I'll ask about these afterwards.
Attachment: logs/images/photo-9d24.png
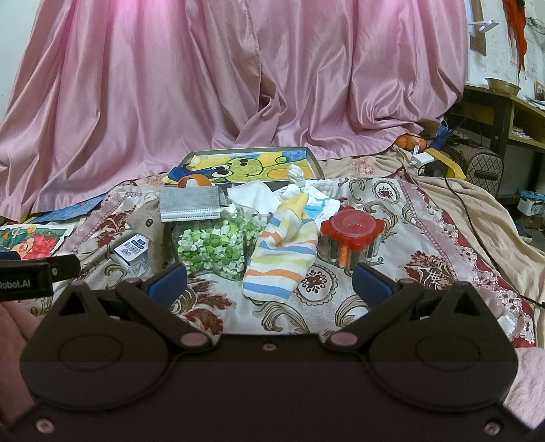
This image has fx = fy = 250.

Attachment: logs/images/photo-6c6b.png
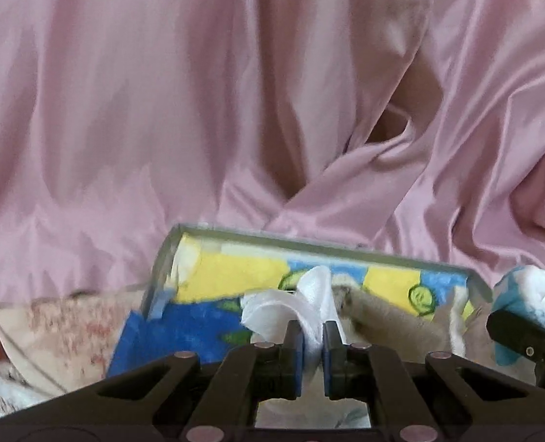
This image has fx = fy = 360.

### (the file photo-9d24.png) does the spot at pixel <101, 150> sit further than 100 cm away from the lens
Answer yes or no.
no

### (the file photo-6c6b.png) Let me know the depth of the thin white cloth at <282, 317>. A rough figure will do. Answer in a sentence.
That's 13 cm.

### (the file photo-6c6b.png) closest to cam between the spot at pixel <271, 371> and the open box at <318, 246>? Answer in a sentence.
The nearer one is the spot at pixel <271, 371>.

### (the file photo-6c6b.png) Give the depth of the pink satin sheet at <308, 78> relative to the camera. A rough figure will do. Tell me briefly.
39 cm from the camera.

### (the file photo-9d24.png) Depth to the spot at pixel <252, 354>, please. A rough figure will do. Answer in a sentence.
It's 5 cm away.

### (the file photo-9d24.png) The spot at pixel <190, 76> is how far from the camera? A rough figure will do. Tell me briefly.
About 77 cm.

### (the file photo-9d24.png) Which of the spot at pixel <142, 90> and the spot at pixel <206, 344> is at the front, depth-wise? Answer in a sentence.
It looks like the spot at pixel <206, 344> is nearer.

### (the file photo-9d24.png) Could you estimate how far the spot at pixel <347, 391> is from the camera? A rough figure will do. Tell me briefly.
4 cm.

